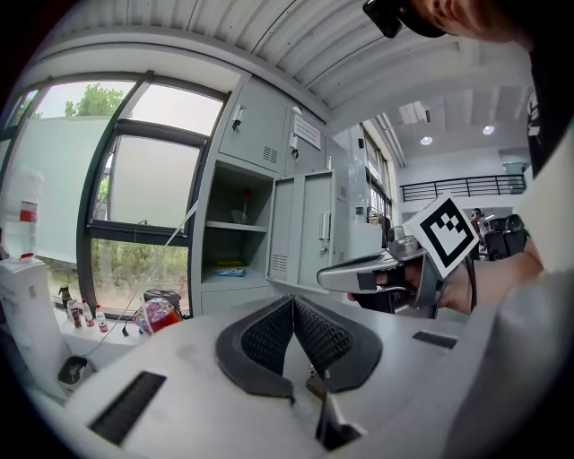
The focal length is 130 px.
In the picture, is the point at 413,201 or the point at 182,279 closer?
the point at 182,279

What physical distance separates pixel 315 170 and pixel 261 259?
21.70 inches

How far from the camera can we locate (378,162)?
14.108ft

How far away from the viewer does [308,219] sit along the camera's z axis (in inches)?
18.68

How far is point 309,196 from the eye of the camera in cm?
48.1

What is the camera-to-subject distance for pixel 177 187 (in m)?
0.88

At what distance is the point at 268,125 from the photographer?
1.742ft

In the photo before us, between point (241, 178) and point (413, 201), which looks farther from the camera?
point (413, 201)

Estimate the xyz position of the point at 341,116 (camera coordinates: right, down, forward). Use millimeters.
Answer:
(678, -1438, 1387)

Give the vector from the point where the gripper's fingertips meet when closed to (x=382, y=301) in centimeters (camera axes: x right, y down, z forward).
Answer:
(12.0, 4.7, 4.0)

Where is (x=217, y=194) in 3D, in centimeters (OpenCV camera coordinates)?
(-41.1, -19.9, 72.0)

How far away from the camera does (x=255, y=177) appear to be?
0.54 meters

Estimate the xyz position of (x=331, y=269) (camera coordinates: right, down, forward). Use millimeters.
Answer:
(56, 54, 169)

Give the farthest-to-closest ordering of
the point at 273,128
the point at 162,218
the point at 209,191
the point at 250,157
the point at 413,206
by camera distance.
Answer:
the point at 413,206
the point at 162,218
the point at 273,128
the point at 250,157
the point at 209,191

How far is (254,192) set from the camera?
0.74 meters

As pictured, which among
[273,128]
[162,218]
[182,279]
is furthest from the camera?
[182,279]

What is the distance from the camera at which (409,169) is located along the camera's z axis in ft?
15.52

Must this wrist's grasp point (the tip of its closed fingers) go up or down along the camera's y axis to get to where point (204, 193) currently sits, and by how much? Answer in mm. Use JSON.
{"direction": "up", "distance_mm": 167}

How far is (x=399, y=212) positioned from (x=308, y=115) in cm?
566.2

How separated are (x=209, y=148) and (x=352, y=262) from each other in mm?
1320

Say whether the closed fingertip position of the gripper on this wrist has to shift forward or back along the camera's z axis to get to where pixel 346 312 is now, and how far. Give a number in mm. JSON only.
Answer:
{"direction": "back", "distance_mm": 41}

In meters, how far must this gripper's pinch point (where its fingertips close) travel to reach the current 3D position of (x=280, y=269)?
0.41

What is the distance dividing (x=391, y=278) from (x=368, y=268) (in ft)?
0.10

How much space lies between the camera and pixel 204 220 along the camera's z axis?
39.7 cm

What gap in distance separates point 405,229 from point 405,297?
87mm

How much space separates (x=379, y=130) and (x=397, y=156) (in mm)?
2031

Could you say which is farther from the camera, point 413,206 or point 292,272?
point 413,206
